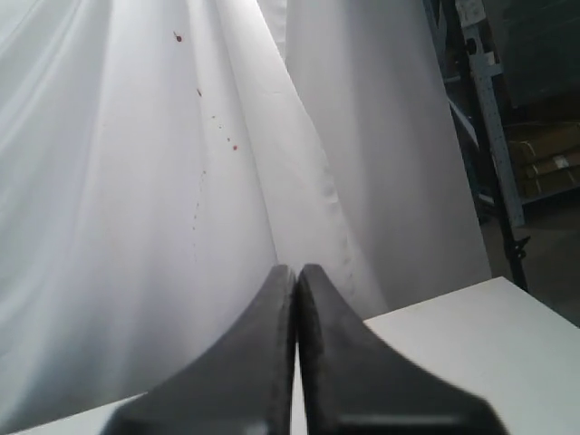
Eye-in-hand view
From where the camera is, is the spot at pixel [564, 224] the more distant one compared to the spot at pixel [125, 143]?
Yes
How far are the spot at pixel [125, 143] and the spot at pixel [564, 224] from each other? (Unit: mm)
2903mm
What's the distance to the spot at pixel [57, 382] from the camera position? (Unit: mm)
972mm
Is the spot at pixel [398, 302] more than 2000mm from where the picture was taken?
No
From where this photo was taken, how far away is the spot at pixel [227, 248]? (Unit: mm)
915mm
